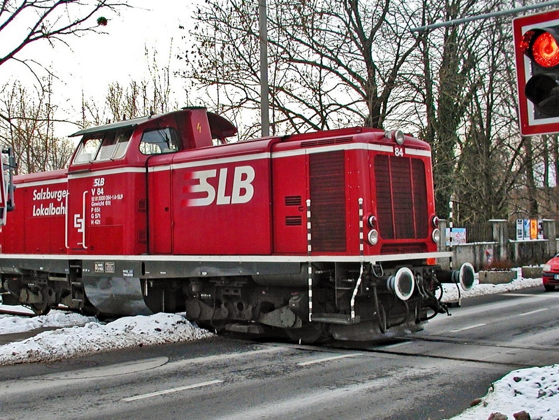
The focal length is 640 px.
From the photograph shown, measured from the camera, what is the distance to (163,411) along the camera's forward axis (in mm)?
6451

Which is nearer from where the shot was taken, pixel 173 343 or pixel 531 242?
pixel 173 343

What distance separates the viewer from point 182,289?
12.1m

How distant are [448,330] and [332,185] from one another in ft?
12.6

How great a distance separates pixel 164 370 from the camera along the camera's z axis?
846 cm

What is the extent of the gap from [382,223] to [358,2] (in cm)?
1422

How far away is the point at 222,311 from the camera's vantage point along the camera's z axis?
36.4ft

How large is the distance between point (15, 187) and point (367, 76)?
11.7 meters

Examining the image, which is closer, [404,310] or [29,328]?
[404,310]

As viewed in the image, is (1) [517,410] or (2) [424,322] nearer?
(1) [517,410]

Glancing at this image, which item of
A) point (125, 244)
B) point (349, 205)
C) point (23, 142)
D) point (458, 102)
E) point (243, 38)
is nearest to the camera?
point (349, 205)

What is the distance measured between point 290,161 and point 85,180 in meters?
4.67

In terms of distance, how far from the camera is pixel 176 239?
1150 cm

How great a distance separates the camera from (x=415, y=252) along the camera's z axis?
409 inches

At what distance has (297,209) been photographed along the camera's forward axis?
396 inches

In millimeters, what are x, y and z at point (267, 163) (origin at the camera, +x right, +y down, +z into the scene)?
(-191, -738, 10298)

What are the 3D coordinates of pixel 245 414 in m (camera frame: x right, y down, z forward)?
(-0.34, 2.02, 6.35)

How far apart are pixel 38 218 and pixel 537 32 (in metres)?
11.5

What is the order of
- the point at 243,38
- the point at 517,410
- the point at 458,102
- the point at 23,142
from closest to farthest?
the point at 517,410
the point at 243,38
the point at 458,102
the point at 23,142

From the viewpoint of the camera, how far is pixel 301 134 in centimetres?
1031

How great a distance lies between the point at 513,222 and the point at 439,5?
1047 cm

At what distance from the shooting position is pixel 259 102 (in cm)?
1905

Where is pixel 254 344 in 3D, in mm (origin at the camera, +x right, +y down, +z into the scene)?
(-411, 2177, 10393)
